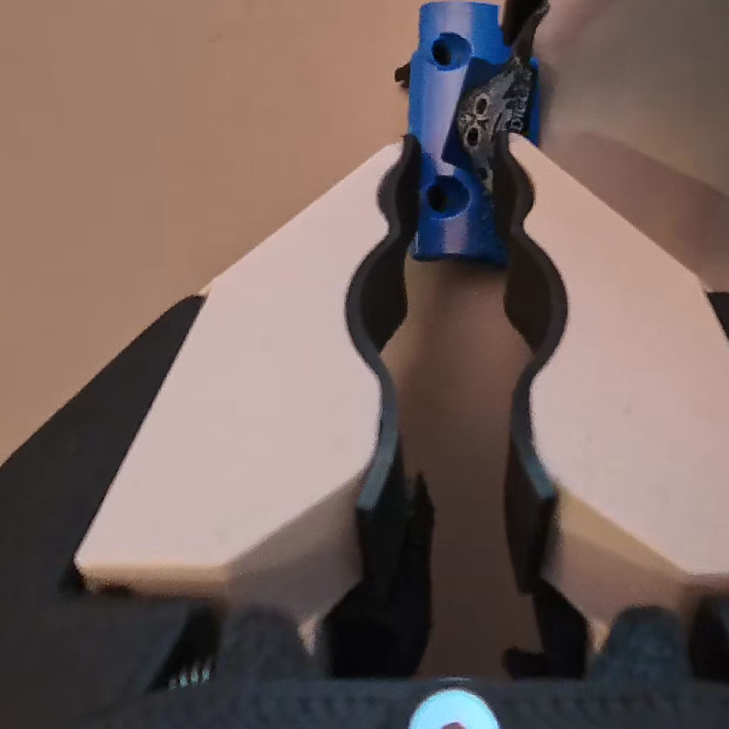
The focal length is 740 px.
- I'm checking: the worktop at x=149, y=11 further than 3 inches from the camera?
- yes
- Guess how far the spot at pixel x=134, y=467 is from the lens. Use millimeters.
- approx. 79 millimeters
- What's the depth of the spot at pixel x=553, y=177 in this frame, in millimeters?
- approx. 111 millimeters
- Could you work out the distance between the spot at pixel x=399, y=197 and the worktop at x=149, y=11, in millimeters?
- approx. 109 millimeters
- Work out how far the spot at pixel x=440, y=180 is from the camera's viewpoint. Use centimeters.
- approx. 14.4 centimeters
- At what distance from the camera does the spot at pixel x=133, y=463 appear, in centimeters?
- approx. 7.9 centimeters
